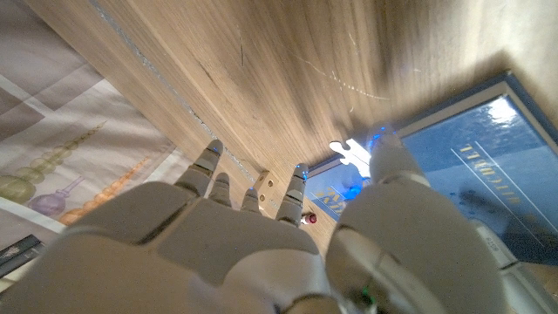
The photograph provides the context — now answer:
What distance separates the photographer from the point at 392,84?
0.137 metres

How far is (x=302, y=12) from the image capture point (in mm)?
132

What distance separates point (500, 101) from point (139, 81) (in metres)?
0.460

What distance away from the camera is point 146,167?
50.0 cm

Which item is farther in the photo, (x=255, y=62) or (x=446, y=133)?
(x=255, y=62)

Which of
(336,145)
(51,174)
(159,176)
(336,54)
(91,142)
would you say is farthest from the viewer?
(159,176)

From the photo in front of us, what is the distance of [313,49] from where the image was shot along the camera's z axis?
0.483 ft

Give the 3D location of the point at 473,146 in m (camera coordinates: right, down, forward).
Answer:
(0.116, -0.010, 0.119)

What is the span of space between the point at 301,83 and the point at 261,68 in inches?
1.63

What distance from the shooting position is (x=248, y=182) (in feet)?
1.550

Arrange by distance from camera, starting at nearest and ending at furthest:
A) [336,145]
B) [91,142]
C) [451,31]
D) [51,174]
1. [451,31]
2. [336,145]
3. [51,174]
4. [91,142]

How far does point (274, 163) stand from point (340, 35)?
0.703ft

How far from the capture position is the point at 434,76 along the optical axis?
121 millimetres

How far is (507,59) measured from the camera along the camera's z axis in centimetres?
10.0

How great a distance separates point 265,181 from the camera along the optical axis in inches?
13.85

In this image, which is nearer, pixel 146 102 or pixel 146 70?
pixel 146 70

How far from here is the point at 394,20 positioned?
0.111 m

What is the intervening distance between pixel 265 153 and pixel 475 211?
0.806 ft

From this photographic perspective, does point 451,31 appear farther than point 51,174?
No

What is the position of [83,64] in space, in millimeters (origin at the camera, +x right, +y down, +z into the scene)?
(-425, -197, 417)

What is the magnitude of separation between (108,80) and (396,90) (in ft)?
1.883

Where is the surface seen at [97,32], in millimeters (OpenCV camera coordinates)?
(-284, -186, 300)

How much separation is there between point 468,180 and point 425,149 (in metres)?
0.037
